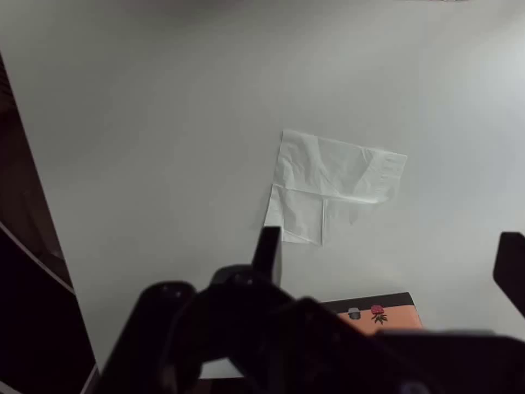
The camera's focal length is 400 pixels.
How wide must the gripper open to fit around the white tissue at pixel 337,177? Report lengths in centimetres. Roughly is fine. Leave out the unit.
19

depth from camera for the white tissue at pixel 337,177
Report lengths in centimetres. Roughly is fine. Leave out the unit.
69

